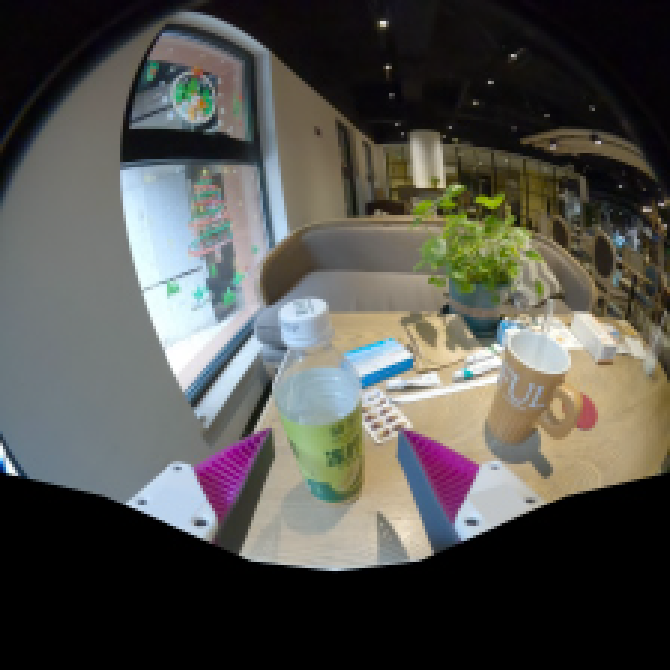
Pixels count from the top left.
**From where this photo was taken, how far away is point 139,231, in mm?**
around 662 mm

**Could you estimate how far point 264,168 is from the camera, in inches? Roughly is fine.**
around 57 in

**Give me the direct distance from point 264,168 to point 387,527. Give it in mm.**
around 1878 mm

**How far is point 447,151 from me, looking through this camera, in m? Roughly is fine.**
around 4.50 m

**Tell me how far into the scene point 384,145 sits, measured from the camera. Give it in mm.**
around 4907 mm

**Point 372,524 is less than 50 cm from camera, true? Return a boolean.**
true

